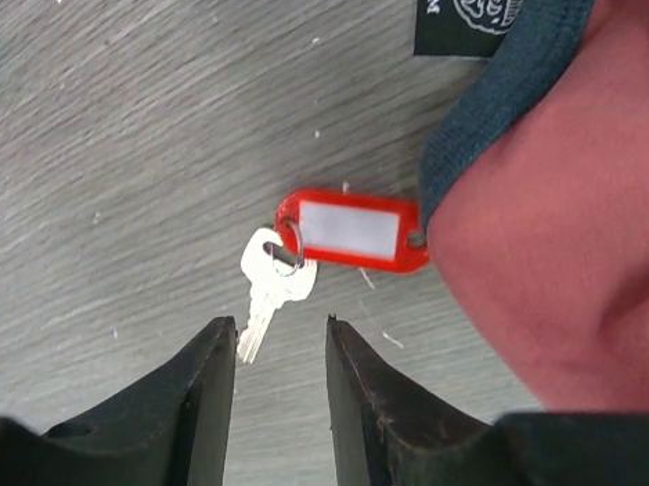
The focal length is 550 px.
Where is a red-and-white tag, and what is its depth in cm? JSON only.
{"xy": [345, 229], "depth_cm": 15.9}
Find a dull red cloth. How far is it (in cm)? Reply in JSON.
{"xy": [586, 238], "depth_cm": 12.6}
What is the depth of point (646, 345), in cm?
12.0
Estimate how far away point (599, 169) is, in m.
0.12
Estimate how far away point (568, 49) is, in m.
0.12
